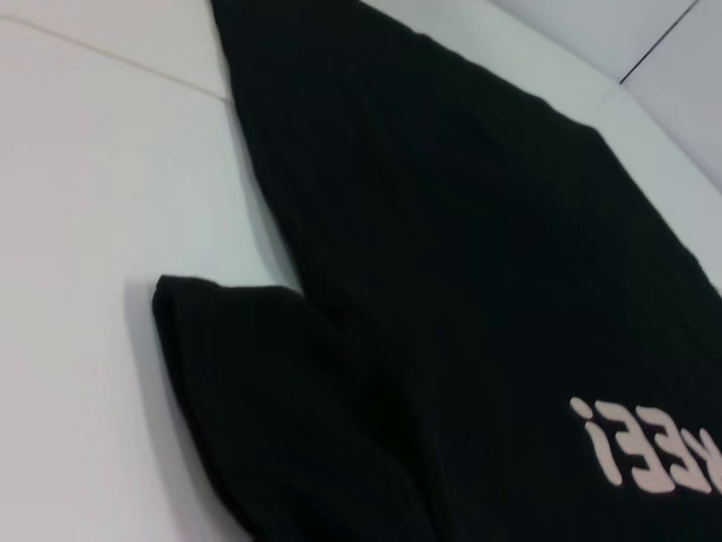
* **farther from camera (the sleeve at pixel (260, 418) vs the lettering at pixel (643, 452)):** lettering
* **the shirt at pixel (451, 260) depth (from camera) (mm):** 396
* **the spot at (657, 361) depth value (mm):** 469
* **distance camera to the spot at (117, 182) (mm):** 285
